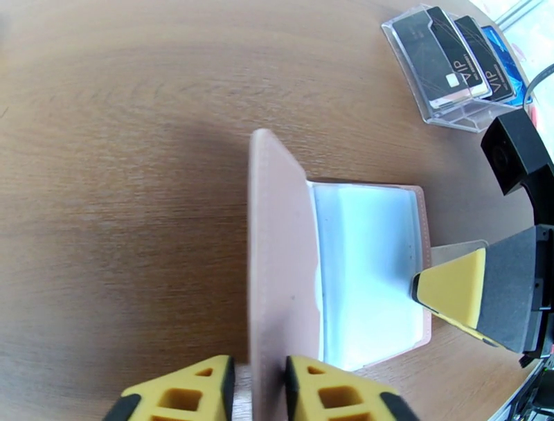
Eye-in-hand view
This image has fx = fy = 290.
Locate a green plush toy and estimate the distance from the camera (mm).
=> Can't see any green plush toy
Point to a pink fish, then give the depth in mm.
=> Pink fish not found
How far into the scene is point x=481, y=56, counting from the camera (mm)? Roughly is fine.
=> Approx. 156 millimeters
Can the camera see the credit cards right now? (yes/no)
=> Yes
